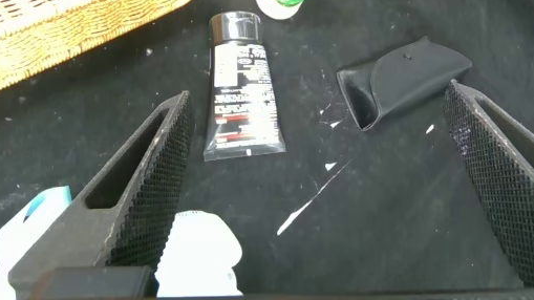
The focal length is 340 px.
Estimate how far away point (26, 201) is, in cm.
23.7
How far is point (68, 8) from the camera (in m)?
0.232
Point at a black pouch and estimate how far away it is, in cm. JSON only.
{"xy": [394, 81], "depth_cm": 37.2}
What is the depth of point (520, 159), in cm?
8.7
